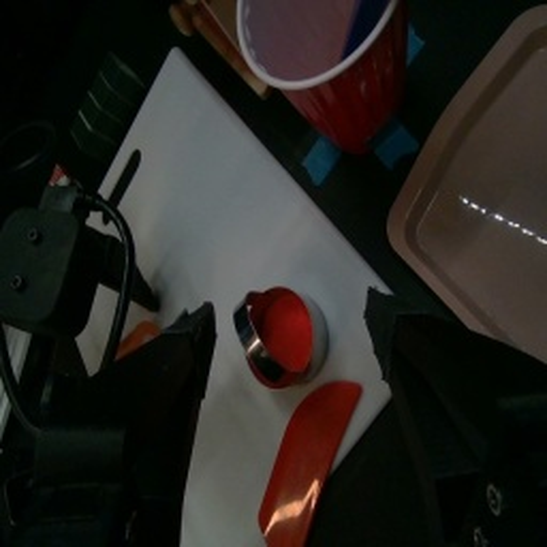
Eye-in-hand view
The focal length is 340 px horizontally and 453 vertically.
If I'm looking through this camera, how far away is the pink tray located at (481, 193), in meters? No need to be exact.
0.24 m, roughly.
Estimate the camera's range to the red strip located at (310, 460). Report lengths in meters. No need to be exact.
That's 0.27 m.
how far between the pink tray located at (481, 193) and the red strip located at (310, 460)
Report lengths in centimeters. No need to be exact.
I'd say 20 cm.
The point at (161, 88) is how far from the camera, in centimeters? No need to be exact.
Its depth is about 45 cm.
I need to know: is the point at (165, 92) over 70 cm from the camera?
Nope.
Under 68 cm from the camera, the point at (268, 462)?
Yep.
